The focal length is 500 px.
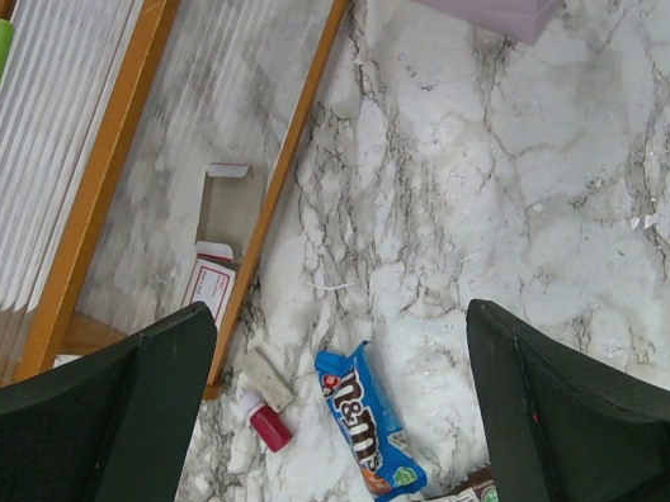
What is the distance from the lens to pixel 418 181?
396 millimetres

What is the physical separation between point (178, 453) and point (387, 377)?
0.935 feet

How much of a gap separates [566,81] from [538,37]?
0.136 ft

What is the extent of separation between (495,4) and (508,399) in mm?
324

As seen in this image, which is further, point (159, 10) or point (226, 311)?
point (226, 311)

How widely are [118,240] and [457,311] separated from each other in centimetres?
32.0

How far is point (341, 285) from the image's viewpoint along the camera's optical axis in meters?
0.409

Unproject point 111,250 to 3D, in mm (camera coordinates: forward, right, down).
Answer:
(482, -212, -1)

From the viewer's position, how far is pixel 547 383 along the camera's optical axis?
8.5 centimetres

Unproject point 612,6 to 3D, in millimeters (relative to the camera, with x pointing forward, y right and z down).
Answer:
(361, 210, -185)

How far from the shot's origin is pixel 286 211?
43.0 cm

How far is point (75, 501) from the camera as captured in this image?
7.9 cm

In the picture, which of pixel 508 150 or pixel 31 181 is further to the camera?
pixel 508 150

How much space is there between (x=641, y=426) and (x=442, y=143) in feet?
1.169

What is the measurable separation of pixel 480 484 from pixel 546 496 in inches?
10.89

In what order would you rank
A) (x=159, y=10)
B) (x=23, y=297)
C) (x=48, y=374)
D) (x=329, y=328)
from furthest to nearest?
(x=329, y=328)
(x=23, y=297)
(x=159, y=10)
(x=48, y=374)

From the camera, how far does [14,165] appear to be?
327 millimetres

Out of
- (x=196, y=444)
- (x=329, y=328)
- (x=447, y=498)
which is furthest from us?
(x=196, y=444)

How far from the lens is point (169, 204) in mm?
466

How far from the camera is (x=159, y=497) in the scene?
0.110 meters

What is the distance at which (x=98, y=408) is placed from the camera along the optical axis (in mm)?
86

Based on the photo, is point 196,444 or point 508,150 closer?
point 508,150

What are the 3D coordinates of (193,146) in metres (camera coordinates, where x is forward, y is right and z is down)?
(0.463, -0.129, -0.096)
